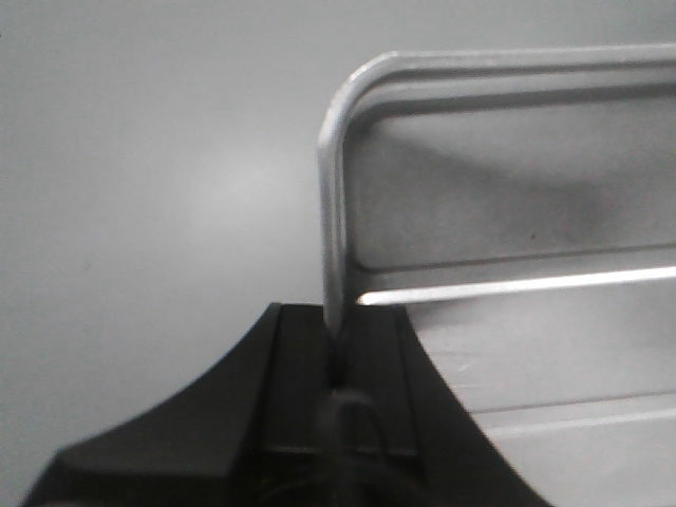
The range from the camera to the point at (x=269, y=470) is 7.6 cm.
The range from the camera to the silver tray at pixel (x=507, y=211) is 16.8 cm.
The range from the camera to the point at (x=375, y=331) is 10.5 cm.
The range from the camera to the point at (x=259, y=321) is 10.9 cm.
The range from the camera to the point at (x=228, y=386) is 8.3 cm.
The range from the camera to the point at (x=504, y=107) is 16.0 cm.
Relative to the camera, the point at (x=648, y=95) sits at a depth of 16.1 cm.
